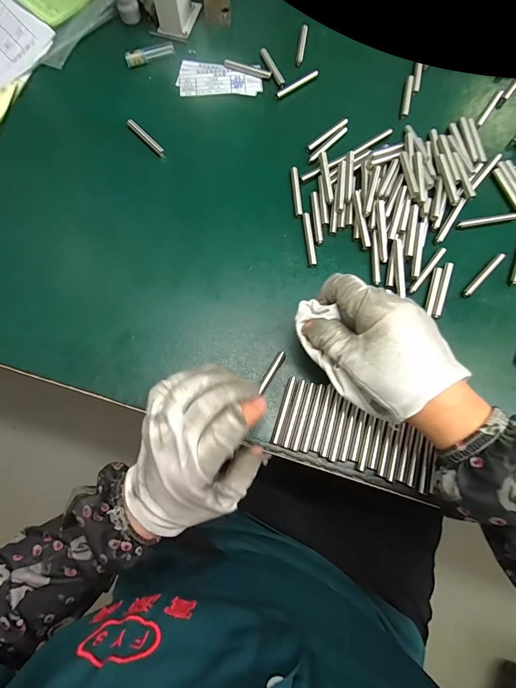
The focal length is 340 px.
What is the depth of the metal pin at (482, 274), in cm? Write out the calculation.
Edges: (503, 253), (463, 297)
True size ≈ 5.7 cm
Size in the image = √((503 − 463)² + (297 − 253)²) = 59 px
Depth = focal length × true size / size in the image = 340 × 5.7 / 59 = 32.8 cm
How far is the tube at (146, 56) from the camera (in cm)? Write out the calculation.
Edges: (125, 61), (174, 48)
True size ≈ 5.9 cm
Size in the image = √((174 − 125)² + (61 − 48)²) = 51 px
Depth = focal length × true size / size in the image = 340 × 5.9 / 51 = 39.3 cm
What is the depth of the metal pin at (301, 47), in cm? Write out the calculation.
Edges: (305, 23), (297, 67)
True size ≈ 5.2 cm
Size in the image = √((305 − 297)² + (67 − 23)²) = 45 px
Depth = focal length × true size / size in the image = 340 × 5.2 / 45 = 39.3 cm
